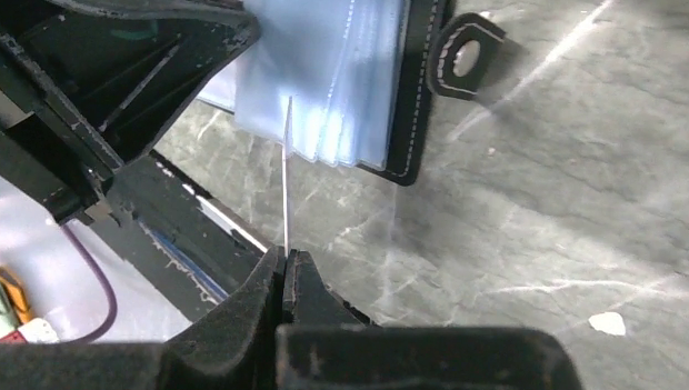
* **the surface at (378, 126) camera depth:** 18.1 cm
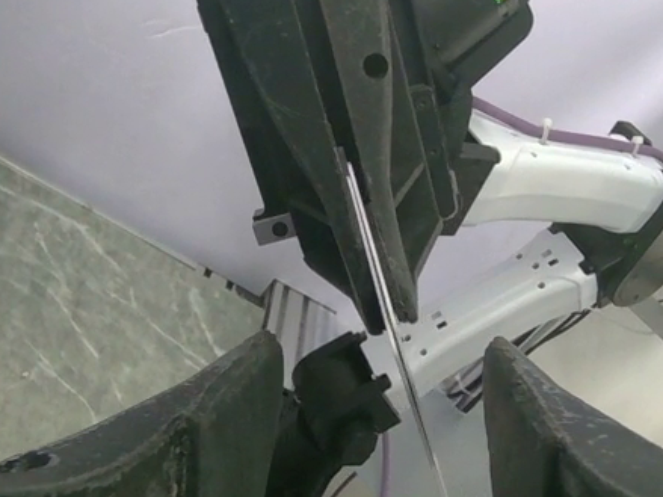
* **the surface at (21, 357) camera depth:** 53.8 cm
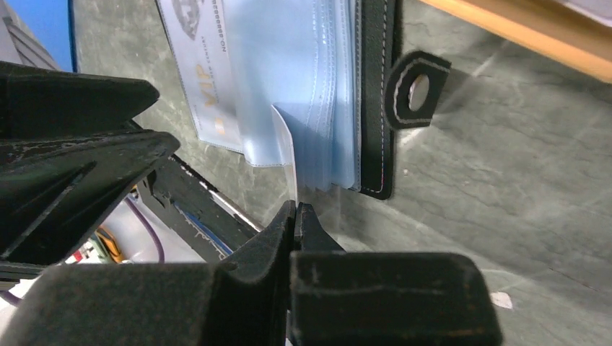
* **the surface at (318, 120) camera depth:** 14.4 cm
